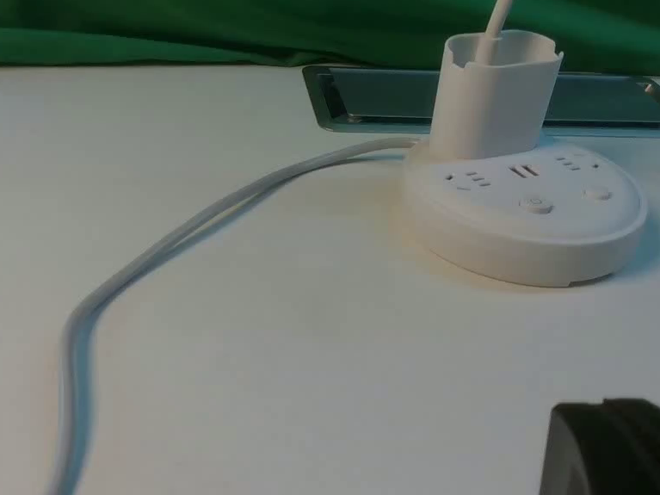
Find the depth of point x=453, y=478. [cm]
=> Point x=453, y=478 sits 29.8 cm from the camera.
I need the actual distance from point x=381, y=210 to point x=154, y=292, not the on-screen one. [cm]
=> The distance of point x=381, y=210 from point x=154, y=292 is about 15.0 cm.
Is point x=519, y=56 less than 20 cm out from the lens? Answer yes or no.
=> no
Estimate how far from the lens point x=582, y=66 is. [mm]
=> In camera coordinates, point x=582, y=66 has a depth of 650 mm.
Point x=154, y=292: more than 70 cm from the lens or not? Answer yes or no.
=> no
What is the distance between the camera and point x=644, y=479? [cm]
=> From the viewpoint of this photo, point x=644, y=479 is 9.5 cm away.
